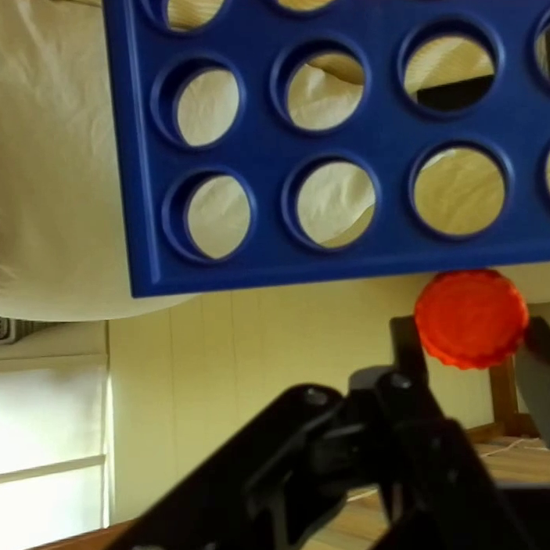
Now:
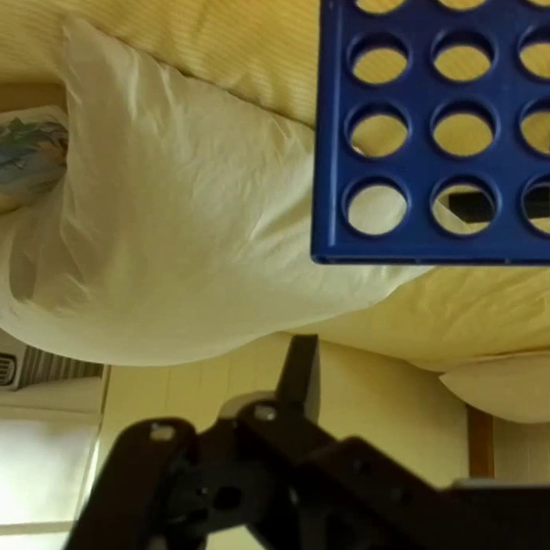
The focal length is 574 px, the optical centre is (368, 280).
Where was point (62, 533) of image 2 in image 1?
[92, 468]
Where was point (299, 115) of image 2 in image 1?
hidden
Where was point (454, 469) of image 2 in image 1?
hidden
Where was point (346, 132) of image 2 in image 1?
[156, 110]
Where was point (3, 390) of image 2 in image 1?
[1, 345]
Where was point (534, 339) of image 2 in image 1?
hidden
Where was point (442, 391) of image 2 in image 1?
hidden
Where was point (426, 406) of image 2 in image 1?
hidden
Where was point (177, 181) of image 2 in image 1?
[70, 136]
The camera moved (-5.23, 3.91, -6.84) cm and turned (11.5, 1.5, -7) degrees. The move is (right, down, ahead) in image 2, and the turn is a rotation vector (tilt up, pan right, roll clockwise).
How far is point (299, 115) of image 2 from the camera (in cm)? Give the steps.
Same point in image 1: hidden, so can't triangulate
Depth by eye ≈ 56.8 cm
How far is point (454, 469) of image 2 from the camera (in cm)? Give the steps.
Same point in image 1: hidden, so can't triangulate
Depth by eye ≈ 204.4 cm
